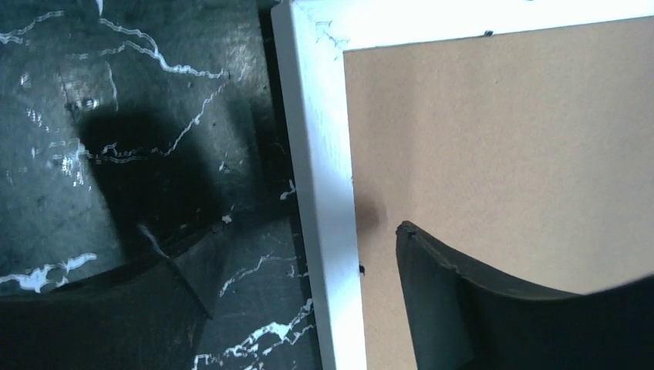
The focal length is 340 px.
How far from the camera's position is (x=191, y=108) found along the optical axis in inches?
5.17

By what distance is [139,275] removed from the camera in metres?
0.084

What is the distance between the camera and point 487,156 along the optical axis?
180 mm

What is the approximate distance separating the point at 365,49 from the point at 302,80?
1.41 inches

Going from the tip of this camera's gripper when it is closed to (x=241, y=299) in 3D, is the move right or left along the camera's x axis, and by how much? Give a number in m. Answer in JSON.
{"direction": "left", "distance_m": 0.036}

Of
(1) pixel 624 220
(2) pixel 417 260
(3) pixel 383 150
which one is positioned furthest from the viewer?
(1) pixel 624 220

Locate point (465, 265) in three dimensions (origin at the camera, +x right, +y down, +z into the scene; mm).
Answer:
(37, 21, 91)

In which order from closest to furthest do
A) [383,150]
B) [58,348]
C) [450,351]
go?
[58,348] < [450,351] < [383,150]

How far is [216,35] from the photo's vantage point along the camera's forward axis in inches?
4.99

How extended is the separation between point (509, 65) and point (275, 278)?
0.525 feet

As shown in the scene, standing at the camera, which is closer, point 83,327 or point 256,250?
point 83,327

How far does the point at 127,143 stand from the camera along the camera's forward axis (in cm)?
12.6

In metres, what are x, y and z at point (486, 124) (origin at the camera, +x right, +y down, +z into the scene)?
(0.082, -0.033, 0.173)

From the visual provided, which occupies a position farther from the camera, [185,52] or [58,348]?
[185,52]

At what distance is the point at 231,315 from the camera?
0.554ft

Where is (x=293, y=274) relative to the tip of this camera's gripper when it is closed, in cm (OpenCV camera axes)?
(-1.0, 2.7, 2.7)

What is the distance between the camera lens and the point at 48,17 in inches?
4.17

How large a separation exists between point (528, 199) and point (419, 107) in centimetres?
10.8

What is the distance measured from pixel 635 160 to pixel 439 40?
0.696ft

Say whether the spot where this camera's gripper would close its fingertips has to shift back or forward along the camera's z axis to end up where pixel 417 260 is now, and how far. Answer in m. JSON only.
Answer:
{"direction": "back", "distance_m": 0.040}

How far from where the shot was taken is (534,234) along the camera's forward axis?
0.222 meters

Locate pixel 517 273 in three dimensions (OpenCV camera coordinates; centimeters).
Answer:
(13.1, 5.9, 22.9)

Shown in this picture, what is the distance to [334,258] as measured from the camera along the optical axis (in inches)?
5.75

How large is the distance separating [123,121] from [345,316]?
5.03 inches

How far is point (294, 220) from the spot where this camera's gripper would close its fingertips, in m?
0.019

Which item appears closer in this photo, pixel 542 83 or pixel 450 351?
pixel 450 351

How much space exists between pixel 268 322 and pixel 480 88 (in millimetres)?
162
